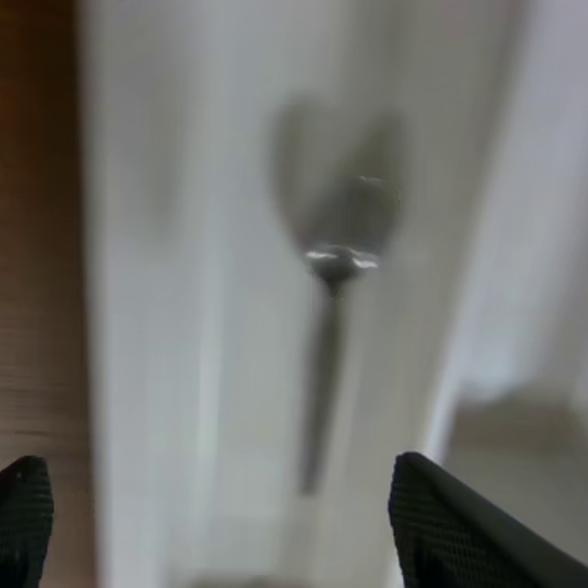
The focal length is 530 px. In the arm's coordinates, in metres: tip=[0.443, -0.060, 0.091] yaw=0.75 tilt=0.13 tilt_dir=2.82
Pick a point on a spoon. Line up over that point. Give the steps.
Spoon: at (351, 219)
Going straight down, the gripper lands at: (239, 299)
Offset right in the picture ≈ 0.036 m
Offset up in the picture ≈ 0.030 m
Picture right, in the arm's axes = (cos(yaw), sin(yaw)) = (cos(0.75), sin(0.75)) = (0.732, 0.682)
Picture up, in the arm's axes = (-sin(yaw), cos(yaw)) = (-0.682, 0.732)
Move = offset right × picture right + offset up × picture up = 0.036 × (0.732, 0.682) + 0.030 × (-0.682, 0.732) = (0.006, 0.047) m
New position = tip + move = (0.443, -0.060) + (0.006, 0.047) = (0.449, -0.013) m
Distance to move = √(0.006² + 0.047²) = 0.047 m
Lined up already (within 0.02 m)? 0.047 ≥ 0.02, so no
